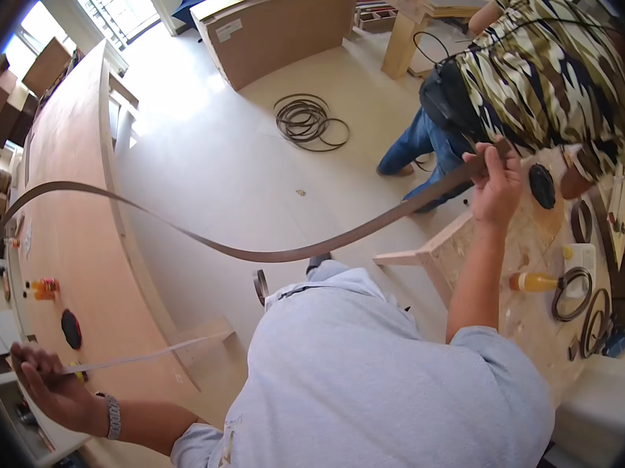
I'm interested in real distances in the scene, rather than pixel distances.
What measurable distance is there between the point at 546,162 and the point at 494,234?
818 mm

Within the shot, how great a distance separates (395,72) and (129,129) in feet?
7.759

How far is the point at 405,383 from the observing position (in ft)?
0.595

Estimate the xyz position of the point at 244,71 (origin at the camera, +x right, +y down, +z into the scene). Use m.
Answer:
(-0.481, -1.120, 1.332)

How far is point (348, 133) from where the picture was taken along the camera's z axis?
1434 millimetres

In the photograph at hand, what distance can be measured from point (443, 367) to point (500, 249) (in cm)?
20.6

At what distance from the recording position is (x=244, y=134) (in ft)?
4.658

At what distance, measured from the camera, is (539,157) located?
23.13 inches

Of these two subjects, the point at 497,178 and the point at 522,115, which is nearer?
the point at 497,178

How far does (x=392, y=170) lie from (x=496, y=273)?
102.1 centimetres

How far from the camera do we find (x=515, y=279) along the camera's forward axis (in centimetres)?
51.0

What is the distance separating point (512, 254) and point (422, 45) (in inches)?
61.92

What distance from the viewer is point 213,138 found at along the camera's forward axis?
1442 millimetres

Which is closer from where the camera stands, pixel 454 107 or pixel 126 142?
pixel 454 107

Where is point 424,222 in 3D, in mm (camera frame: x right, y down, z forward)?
(675, -70, 1341)

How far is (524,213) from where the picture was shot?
559 millimetres

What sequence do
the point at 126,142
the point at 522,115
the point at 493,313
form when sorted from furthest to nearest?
the point at 126,142 > the point at 522,115 > the point at 493,313

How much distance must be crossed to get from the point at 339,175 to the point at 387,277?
0.662m

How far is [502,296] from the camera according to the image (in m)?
0.538

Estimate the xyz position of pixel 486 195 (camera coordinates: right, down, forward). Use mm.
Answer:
(238, -54, 264)

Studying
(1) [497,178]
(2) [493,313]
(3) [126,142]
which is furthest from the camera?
(3) [126,142]

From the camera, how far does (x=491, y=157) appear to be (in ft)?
0.837
